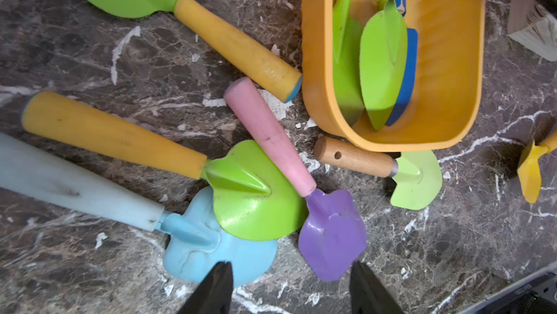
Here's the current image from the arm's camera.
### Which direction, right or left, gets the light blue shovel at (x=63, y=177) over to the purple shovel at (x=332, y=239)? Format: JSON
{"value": "right"}

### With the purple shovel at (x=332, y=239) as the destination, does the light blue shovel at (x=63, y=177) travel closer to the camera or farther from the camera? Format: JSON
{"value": "farther"}

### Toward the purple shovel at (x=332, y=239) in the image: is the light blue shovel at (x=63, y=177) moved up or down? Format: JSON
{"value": "down"}

